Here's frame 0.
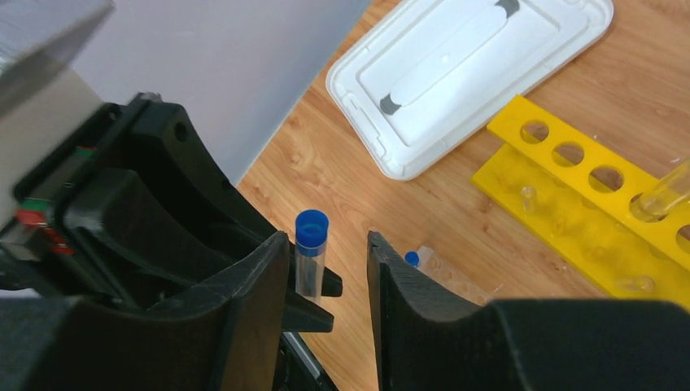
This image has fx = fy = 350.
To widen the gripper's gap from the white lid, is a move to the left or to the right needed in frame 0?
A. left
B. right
A.
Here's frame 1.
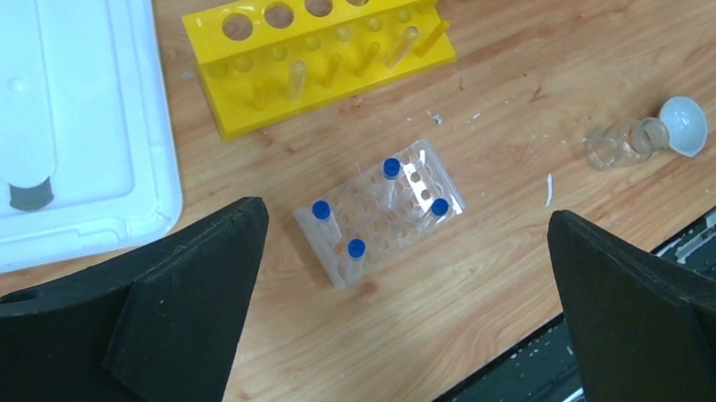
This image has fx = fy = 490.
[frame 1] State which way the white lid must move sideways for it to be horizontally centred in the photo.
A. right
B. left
A.
